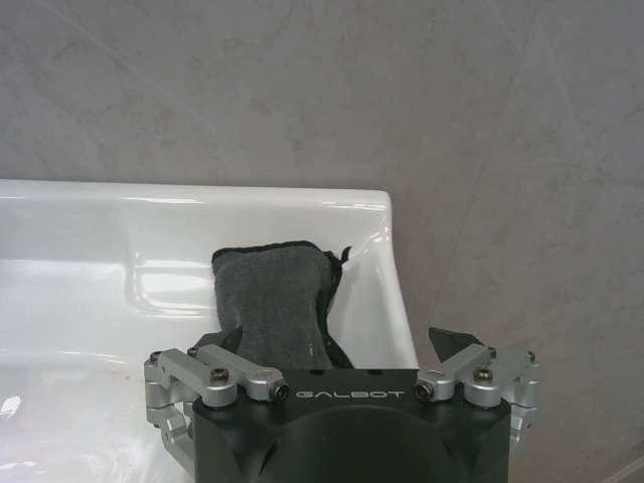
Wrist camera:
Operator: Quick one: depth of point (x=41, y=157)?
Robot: 309 mm.
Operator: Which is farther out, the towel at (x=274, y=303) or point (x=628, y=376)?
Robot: Point (x=628, y=376) is farther.
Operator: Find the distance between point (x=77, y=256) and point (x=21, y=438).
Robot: Looks like 144 mm.
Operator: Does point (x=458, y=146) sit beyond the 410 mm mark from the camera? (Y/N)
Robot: N
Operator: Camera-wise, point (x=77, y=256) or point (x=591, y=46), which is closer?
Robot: Point (x=591, y=46) is closest.
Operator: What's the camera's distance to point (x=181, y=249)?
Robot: Somewhere near 325 mm.
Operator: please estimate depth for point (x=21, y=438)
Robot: Somewhere near 261 mm.
